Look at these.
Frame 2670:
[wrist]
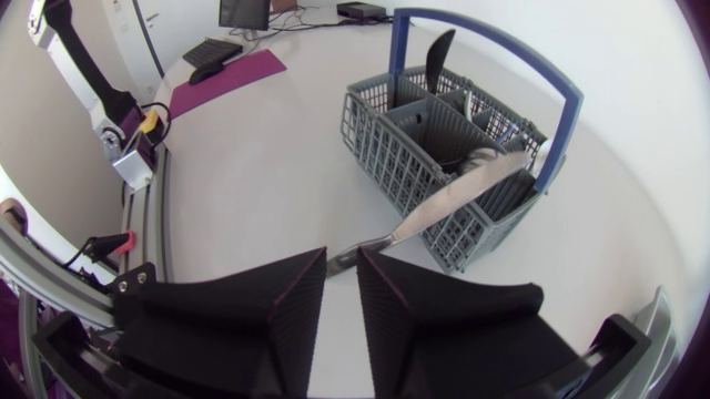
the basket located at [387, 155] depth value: 10.3 in
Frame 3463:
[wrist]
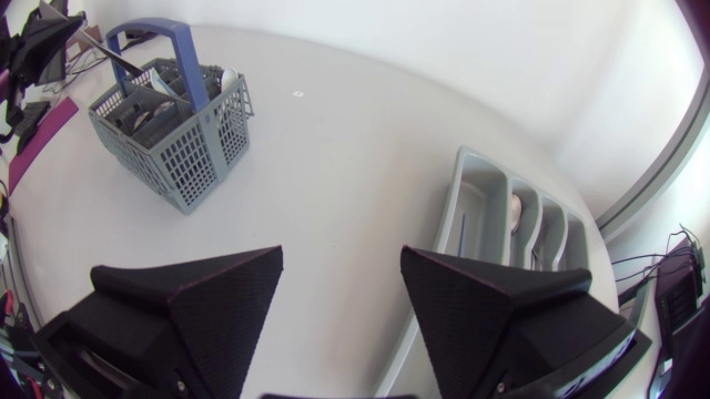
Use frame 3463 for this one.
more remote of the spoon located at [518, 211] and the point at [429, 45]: the point at [429, 45]
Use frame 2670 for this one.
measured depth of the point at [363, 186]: 13.2 in
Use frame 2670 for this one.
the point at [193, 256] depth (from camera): 11.1 in
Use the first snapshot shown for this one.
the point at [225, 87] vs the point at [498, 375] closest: the point at [498, 375]
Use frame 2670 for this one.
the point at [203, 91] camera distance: 23.2 in
